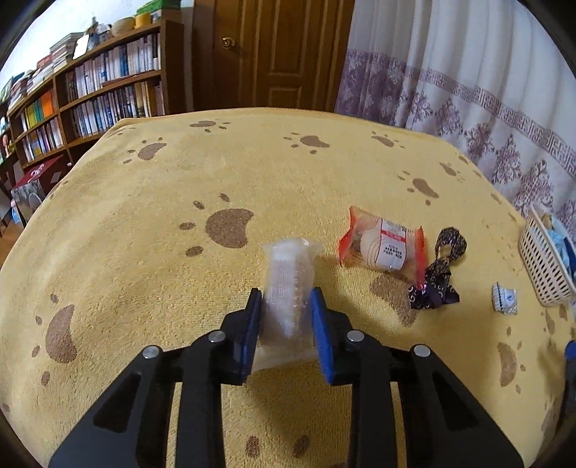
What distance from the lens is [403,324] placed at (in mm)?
127

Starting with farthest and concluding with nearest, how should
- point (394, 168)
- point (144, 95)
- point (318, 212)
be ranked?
point (144, 95) → point (394, 168) → point (318, 212)

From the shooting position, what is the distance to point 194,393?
49 mm

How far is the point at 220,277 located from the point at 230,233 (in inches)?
1.55

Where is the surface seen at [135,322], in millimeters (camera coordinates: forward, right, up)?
(107, -93, -53)

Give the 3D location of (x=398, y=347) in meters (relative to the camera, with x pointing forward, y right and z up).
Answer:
(0.117, 0.073, -0.071)

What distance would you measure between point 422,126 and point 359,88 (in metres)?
0.370

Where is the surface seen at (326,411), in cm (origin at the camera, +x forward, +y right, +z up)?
(9.0, 2.2, -9.3)

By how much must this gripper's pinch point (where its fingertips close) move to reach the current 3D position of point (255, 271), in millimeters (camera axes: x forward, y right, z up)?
(16, -21, 12)

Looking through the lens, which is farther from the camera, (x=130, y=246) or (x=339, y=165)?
(x=339, y=165)

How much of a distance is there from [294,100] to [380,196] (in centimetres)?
111.5

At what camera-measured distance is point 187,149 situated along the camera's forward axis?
0.786 ft

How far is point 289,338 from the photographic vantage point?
0.103m

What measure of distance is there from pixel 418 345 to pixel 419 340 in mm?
74

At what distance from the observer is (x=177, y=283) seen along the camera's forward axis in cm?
13.2

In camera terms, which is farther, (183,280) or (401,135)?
(401,135)

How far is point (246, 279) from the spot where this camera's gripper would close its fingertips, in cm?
2.9

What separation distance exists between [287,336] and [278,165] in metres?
0.186

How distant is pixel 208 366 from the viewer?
0.200ft

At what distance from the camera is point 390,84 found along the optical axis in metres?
0.663

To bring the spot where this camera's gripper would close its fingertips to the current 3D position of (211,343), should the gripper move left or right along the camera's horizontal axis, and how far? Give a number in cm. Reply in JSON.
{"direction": "left", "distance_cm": 2.8}

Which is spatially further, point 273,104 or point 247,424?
point 273,104

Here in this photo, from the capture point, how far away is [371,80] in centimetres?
69.3

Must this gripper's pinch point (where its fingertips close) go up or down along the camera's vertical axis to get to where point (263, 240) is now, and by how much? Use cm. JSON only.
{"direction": "up", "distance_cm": 3.2}

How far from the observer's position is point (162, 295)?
0.406 feet

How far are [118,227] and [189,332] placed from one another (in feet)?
0.370

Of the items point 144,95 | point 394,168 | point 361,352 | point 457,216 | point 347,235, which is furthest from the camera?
point 144,95
